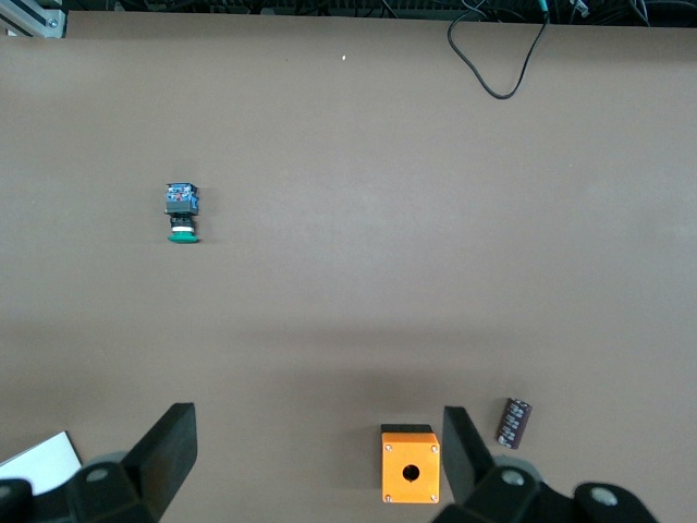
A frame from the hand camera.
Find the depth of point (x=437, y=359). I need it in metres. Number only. 0.597
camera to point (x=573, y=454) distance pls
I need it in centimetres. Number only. 59.6
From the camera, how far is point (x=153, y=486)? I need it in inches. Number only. 4.6
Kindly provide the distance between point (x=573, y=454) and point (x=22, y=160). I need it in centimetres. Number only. 89.5
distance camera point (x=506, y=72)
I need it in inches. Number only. 23.2
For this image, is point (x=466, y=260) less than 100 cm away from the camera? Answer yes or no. yes
